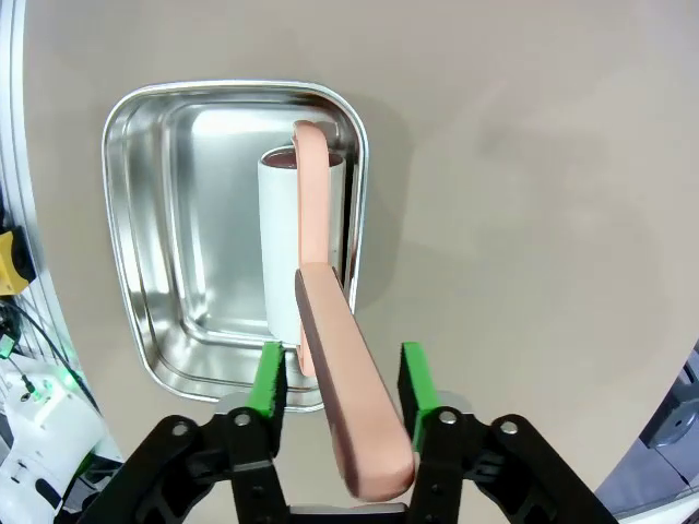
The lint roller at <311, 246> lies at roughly 18.1 cm from the camera.
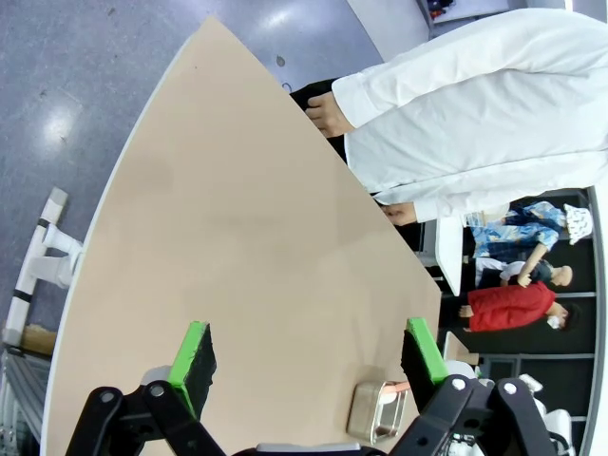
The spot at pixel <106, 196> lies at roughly 25.1 cm from the camera.
